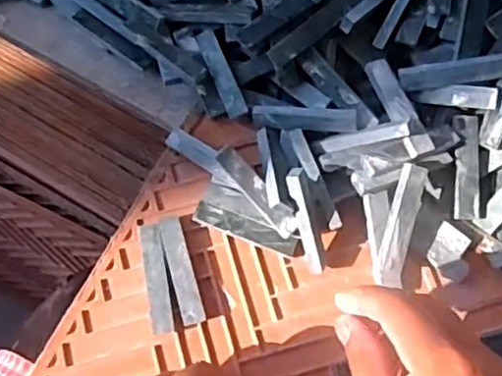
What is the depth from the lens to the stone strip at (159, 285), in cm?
37.7
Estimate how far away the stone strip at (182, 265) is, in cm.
37.8
